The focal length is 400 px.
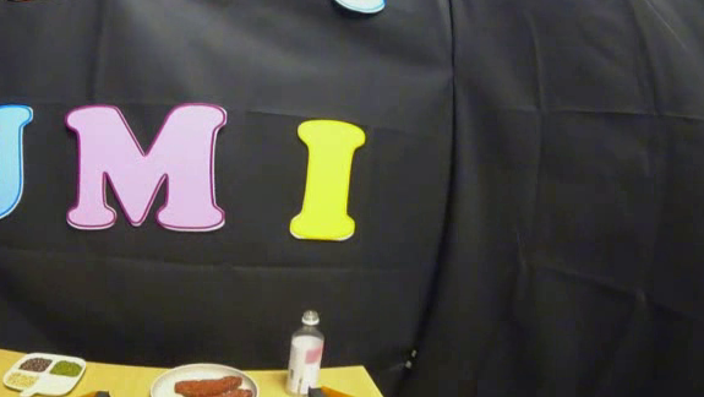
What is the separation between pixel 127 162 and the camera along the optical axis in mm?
721

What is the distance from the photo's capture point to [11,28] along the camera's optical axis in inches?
22.69

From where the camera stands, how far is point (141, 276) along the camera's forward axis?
2.441 feet

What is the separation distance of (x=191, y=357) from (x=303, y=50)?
87.4 cm

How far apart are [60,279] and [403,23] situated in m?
1.16

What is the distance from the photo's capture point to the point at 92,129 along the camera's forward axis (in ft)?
2.24

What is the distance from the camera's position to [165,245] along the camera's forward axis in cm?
76.2

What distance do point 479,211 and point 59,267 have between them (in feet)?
3.32

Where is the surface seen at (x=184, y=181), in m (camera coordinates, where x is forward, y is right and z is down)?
(0.773, -0.352, -0.043)

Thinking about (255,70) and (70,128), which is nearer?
(70,128)

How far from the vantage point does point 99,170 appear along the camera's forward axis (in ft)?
2.28

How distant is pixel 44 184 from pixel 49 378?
1.570 ft

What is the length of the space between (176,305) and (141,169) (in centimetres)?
35.7

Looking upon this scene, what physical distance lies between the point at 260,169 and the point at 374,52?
18.27 inches

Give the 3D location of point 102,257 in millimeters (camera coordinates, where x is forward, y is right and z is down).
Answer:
(707, -529, 146)

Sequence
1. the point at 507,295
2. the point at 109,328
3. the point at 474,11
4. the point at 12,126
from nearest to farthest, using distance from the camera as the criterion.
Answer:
the point at 12,126
the point at 109,328
the point at 507,295
the point at 474,11

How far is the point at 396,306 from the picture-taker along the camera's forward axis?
3.275ft

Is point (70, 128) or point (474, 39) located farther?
point (474, 39)

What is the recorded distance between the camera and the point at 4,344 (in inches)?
23.42

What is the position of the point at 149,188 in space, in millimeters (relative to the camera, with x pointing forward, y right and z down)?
(743, -420, -29)

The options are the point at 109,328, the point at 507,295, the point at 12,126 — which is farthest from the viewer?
the point at 507,295

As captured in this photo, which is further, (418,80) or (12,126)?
(418,80)

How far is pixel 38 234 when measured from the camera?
2.113ft
